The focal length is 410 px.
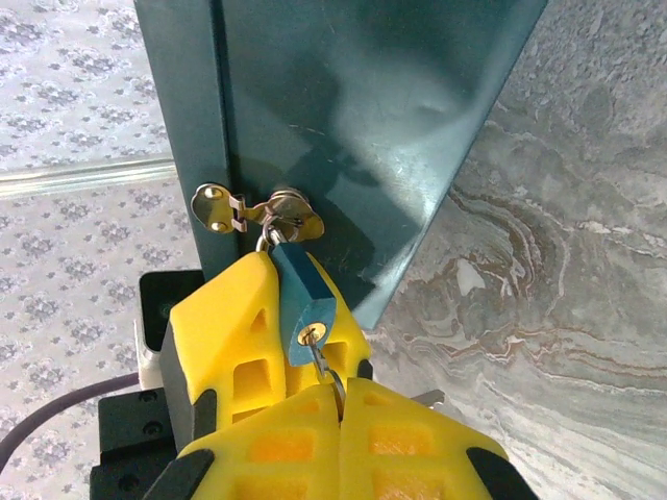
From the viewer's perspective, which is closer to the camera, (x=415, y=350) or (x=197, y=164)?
(x=197, y=164)

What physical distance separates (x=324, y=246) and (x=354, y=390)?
0.060 meters

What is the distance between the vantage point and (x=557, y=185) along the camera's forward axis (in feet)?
0.451

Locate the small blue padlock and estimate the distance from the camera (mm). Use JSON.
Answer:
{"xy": [299, 295], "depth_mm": 103}

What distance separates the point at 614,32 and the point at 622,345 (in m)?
0.091

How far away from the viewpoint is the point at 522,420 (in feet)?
0.586

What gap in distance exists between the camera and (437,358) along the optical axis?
0.802ft

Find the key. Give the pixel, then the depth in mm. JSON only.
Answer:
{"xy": [323, 364], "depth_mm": 102}

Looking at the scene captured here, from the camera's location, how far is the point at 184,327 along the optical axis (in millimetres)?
114

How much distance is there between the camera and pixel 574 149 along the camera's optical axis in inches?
5.04

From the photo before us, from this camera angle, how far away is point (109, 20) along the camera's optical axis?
464mm

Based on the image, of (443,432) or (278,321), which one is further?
(278,321)

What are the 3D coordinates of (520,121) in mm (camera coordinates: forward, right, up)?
(147, 67, 47)

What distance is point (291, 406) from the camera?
0.079 metres

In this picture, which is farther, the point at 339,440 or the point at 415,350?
the point at 415,350

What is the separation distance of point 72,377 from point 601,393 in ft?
2.489

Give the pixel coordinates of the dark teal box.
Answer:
(344, 103)

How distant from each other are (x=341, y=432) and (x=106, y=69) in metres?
0.617

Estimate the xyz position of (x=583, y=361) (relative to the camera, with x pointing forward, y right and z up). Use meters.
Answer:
(0.141, 0.086, -0.039)

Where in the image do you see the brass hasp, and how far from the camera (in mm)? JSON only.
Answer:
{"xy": [256, 209], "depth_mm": 120}

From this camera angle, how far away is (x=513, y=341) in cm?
17.5

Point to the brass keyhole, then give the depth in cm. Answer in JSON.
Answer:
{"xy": [310, 335], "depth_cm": 10.6}
